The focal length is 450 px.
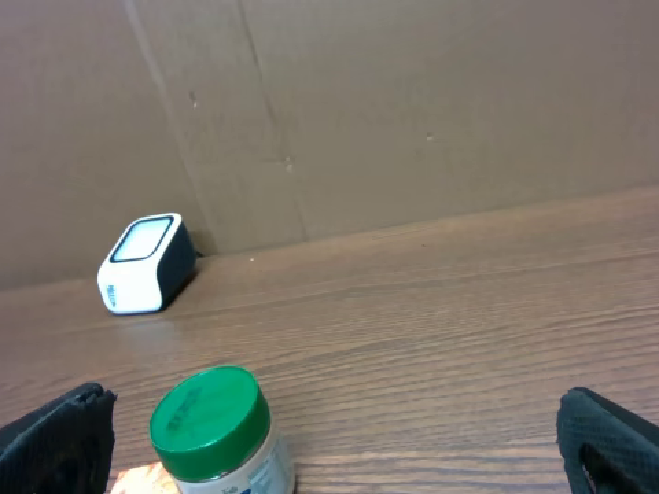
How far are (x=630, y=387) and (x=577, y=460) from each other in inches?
10.62

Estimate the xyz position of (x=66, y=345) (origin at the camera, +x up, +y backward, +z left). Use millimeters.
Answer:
(-119, -550, 319)

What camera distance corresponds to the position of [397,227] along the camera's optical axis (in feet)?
2.061

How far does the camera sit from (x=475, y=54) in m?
0.520

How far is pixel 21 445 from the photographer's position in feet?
0.234

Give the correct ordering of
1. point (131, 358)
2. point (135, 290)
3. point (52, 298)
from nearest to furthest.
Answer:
point (131, 358) → point (135, 290) → point (52, 298)

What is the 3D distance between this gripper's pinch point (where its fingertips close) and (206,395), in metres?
0.199

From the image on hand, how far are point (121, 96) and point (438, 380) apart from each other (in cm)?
54.5

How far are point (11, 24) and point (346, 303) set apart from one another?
0.562 metres

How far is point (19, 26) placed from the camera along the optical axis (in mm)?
584

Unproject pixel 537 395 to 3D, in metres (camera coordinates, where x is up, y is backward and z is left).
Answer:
(-0.106, -0.310, -0.148)

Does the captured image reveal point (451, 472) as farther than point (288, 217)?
No

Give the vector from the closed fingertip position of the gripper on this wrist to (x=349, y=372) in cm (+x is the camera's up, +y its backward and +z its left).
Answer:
(-7.3, -28.6, -1.4)

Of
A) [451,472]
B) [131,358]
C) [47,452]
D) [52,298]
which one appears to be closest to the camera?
[47,452]

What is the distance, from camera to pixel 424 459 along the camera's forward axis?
0.290 metres

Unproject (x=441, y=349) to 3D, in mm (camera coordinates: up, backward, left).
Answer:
(-88, -379, -96)

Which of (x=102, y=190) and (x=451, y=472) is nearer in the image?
(x=451, y=472)

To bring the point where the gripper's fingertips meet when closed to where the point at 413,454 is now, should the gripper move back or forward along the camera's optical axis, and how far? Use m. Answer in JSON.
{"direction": "forward", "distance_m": 0.199}

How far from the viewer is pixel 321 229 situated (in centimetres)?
65.5

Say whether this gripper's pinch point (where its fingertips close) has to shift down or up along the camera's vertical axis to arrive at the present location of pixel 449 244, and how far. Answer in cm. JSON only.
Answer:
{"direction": "up", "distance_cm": 3.7}

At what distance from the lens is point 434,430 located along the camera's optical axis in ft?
1.010

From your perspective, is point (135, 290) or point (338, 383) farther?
point (135, 290)

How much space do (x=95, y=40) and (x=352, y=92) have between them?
1.105 ft

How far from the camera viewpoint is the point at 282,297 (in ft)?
1.735

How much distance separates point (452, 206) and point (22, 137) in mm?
626

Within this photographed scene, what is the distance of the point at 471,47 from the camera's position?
1.698 feet

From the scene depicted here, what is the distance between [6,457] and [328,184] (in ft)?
1.864
